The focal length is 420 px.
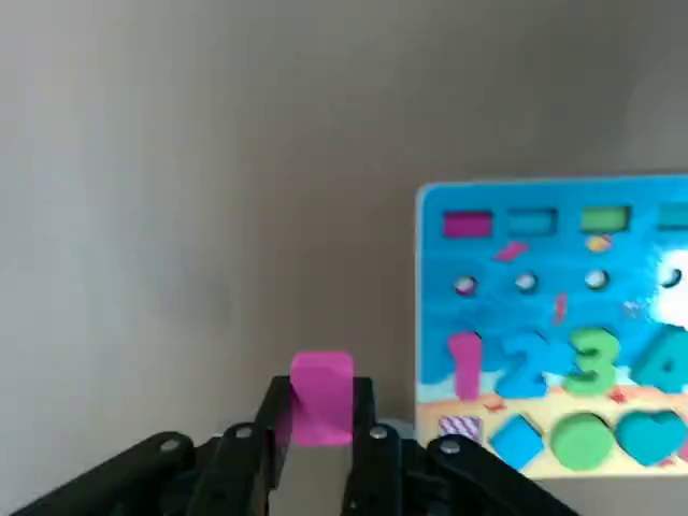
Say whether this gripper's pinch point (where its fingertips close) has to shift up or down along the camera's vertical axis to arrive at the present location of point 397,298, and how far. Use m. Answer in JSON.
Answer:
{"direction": "up", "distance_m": 0.032}

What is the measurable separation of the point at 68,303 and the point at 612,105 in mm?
308

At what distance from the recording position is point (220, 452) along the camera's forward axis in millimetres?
100

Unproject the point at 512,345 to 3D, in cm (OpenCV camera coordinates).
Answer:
(9.2, 4.5, 23.0)

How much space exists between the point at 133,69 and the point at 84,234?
91 millimetres

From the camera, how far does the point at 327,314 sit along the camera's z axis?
23.4 cm

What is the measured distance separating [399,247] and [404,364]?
0.070 metres

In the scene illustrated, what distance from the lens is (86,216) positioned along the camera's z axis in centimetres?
22.2

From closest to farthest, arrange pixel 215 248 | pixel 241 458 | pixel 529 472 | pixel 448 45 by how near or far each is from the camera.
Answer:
pixel 241 458
pixel 448 45
pixel 215 248
pixel 529 472

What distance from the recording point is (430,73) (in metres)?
0.202

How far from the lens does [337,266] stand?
0.227m

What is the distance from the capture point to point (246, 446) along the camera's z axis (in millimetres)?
103

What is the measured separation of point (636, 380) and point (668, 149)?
0.126 metres

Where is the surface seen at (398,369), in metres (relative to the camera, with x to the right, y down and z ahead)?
(0.030, 0.061, 0.243)

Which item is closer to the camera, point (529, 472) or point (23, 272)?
point (23, 272)

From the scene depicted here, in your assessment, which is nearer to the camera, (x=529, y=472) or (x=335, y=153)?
(x=335, y=153)

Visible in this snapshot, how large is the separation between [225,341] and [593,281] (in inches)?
8.19

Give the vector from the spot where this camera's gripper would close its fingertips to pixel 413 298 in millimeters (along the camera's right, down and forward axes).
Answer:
(46, -32, 76)

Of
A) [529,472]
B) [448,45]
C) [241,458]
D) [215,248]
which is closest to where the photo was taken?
[241,458]

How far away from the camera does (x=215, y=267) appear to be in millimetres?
228

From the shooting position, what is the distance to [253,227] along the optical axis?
0.222 metres

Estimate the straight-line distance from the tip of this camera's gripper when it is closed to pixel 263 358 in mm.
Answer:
94

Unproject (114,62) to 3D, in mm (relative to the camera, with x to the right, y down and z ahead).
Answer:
(-113, -99, 202)

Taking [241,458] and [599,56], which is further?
[599,56]

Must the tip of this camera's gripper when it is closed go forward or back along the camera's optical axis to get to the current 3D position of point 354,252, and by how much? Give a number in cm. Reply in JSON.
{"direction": "forward", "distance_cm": 6.9}

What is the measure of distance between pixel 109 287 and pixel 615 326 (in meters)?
0.283

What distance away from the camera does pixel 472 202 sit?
0.214 metres
